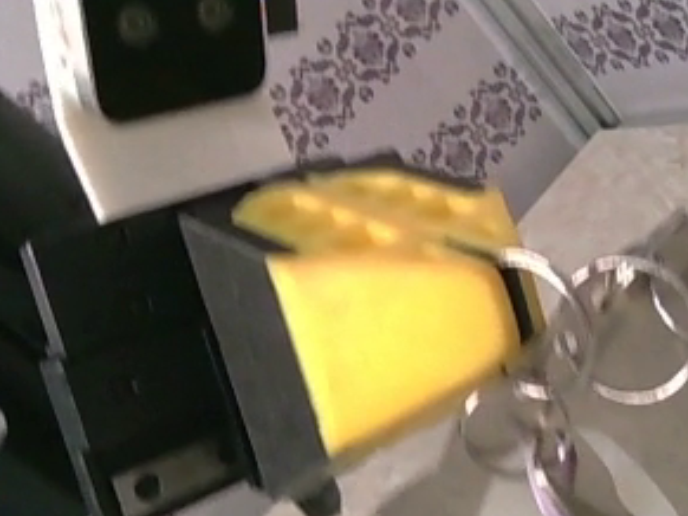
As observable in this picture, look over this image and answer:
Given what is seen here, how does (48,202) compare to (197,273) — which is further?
(48,202)

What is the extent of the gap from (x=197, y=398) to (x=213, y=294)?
0.034 meters

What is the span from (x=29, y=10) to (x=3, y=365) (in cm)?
52.7

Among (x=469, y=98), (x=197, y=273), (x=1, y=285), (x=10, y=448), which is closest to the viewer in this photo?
(x=197, y=273)

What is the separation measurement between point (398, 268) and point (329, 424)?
0.093 ft

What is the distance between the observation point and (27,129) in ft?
0.859

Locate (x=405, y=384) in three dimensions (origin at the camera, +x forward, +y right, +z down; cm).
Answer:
(14.9, 1.0, 2.0)

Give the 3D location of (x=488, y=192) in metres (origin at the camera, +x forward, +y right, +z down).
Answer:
(0.176, 0.027, -0.012)

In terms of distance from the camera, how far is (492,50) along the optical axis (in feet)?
2.871

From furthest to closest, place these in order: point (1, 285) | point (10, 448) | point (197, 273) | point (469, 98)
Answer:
point (469, 98), point (10, 448), point (1, 285), point (197, 273)

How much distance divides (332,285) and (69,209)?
131mm

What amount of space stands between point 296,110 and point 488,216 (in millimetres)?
660

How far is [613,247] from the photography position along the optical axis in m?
0.695

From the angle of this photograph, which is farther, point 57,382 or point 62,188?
point 62,188

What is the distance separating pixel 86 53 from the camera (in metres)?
0.186

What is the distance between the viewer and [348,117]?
0.829 meters

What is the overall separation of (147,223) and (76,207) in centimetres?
7.2

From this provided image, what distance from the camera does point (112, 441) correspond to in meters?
0.192

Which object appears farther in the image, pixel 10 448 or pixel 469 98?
pixel 469 98

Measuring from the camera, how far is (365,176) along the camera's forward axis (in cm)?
19.2

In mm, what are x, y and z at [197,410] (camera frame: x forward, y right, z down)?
(202, -31, 33)

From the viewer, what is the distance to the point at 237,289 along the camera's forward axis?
168 mm

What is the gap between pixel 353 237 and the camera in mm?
163
